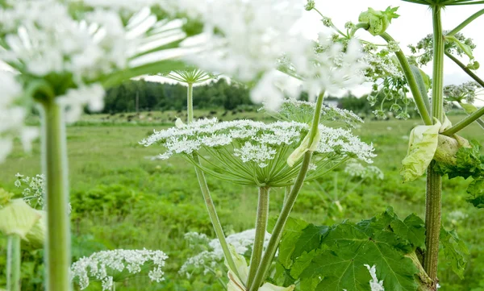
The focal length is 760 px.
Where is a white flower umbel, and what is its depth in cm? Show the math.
Position in the image: (257, 149)
Endpoints: (141, 143), (373, 155)
Size in pixels = sqrt((373 - 141)**2 + (155 - 143)**2) = 232 px
Actual size ~ 44.5 cm
Depth = focal length * actual size / size in pixels = 760 * 44.5 / 232 = 145.8 cm
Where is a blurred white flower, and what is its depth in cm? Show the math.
Position in the image: (217, 253)
Endpoints: (178, 271), (266, 232)
Size in pixels = sqrt((266 - 178)**2 + (271 - 232)**2) = 96 px
Actual size ~ 26.7 cm
Depth = focal length * actual size / size in pixels = 760 * 26.7 / 96 = 211.4 cm
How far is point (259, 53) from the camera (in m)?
0.835
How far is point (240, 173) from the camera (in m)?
1.453
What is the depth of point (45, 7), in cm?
82.0
